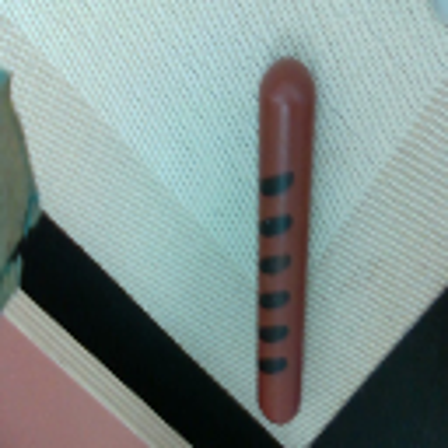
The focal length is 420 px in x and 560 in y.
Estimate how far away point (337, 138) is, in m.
0.157
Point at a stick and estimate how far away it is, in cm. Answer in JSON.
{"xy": [285, 246], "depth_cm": 15.2}
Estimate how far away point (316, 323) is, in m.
0.178
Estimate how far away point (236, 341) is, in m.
0.180
